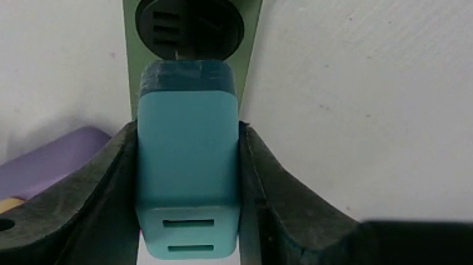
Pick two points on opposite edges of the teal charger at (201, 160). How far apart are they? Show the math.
Real size ≈ 2.6 cm
Opposite edges: (138, 160), (237, 160)
Size in the image = 237 - 138 = 99 px
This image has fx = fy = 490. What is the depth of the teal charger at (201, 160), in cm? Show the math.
Depth = focal length · real size / size in the image = 490 · 2.6 / 99 = 12.9 cm
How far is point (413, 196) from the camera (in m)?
0.294
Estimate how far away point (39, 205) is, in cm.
8.6
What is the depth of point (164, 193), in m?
0.093
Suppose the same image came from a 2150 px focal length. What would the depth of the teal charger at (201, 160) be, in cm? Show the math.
Depth = focal length · real size / size in the image = 2150 · 2.6 / 99 = 56.5 cm
